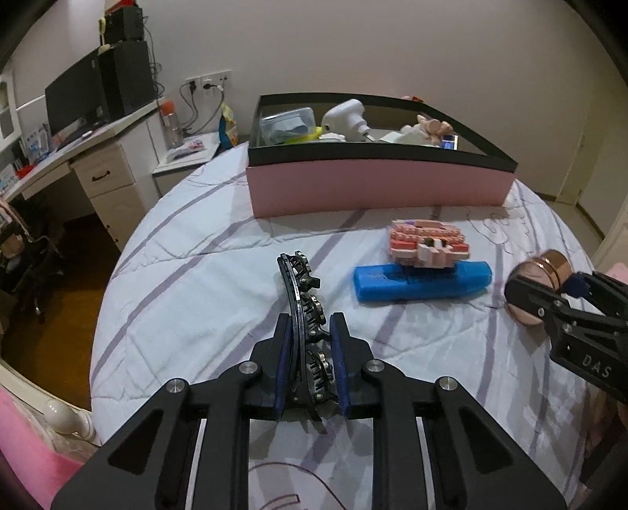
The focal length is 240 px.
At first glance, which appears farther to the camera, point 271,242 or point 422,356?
point 271,242

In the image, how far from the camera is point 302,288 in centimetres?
12.9

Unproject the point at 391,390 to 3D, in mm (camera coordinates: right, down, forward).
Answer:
(25, 40, 62)

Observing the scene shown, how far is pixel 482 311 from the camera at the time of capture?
0.12 meters

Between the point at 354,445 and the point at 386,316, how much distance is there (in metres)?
0.07

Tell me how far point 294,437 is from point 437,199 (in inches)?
8.36

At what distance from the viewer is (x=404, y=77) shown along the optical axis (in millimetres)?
970

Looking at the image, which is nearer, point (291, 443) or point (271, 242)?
point (291, 443)

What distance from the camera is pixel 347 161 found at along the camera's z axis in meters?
0.16

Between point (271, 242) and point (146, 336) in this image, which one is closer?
point (146, 336)

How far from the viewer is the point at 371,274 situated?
0.13m

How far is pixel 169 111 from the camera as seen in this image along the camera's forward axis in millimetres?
871

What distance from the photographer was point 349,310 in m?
0.13

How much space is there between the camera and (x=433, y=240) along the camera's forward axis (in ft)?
0.39

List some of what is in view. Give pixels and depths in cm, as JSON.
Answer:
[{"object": "black curved strip", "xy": [300, 297], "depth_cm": 12.3}]

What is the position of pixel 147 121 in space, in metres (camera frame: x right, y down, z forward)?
(-0.710, -0.608, 0.767)

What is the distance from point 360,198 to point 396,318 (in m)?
0.10

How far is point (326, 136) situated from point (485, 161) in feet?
0.53
